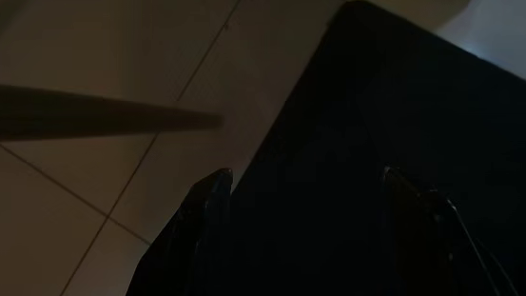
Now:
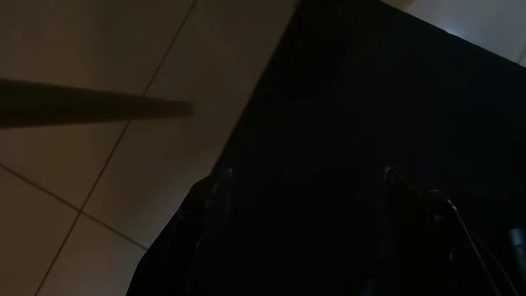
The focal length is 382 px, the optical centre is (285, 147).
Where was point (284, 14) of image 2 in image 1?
[316, 33]
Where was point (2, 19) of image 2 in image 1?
[43, 27]
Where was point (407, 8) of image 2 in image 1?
[438, 31]
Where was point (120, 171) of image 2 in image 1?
[148, 179]
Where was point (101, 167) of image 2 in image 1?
[130, 175]
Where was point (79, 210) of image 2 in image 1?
[106, 216]
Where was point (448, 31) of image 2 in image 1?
[479, 56]
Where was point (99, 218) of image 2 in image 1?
[125, 224]
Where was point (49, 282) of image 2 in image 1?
[75, 284]
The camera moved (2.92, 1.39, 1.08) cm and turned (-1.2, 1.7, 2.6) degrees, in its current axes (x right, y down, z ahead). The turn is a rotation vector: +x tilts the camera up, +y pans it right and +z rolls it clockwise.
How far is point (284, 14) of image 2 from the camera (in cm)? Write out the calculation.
In image 1: (316, 33)
Lens distortion: small
Without the rotation = (316, 33) rotated by (1.2, -1.7, -2.6) degrees = (299, 23)
Parallax in x = 299 - 284 = 15 px
Pixels from centre = 299 - 285 = 14 px
Depth = (focal length * move right - pixels from centre * move ahead) / parallax = (382 * 2.92 - 14 * 1.08) / 15 = (1115.44 - 15.12) / 15 = 1100.32 / 15 = 73.4 cm
